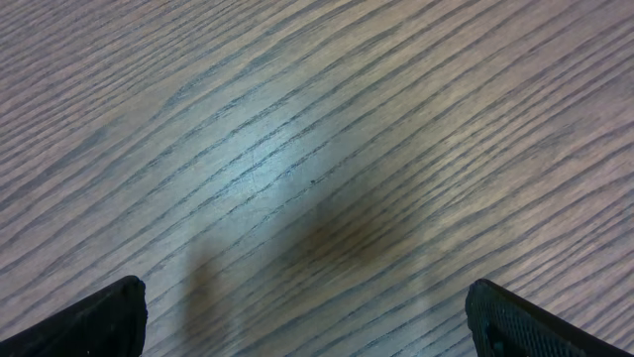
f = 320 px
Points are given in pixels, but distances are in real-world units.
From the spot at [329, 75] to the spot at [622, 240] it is 0.16 m.
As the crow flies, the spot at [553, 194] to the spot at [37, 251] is 0.24 m.
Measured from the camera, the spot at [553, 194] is 0.15 m away.
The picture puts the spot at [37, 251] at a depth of 0.14 m.
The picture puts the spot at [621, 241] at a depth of 0.15 m.
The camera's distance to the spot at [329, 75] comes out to 0.15 m.
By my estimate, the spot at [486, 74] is 0.16 m from the camera.
